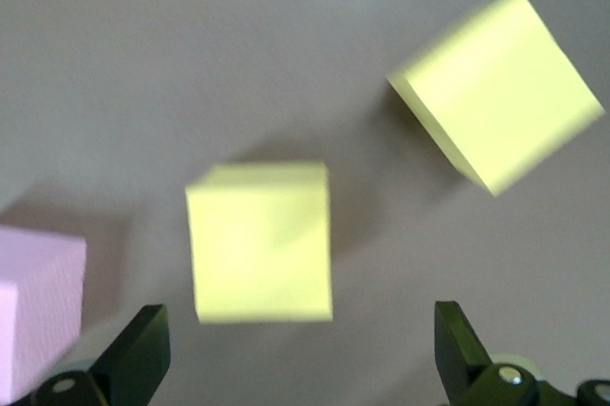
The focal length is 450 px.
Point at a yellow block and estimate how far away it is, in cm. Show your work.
Position in the image: (257, 214)
Edges: (191, 244), (328, 240)
Size in the image = √((328 - 191)² + (244 - 240)²) = 137 px
True size ≈ 6.0 cm
Distance from the camera = focal length × true size / size in the image = 450 × 6.0 / 137 = 19.7 cm
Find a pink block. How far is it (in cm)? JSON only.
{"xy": [19, 278], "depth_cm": 20.7}
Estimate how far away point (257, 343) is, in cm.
27.0
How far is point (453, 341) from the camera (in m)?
0.12
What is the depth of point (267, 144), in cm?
25.4
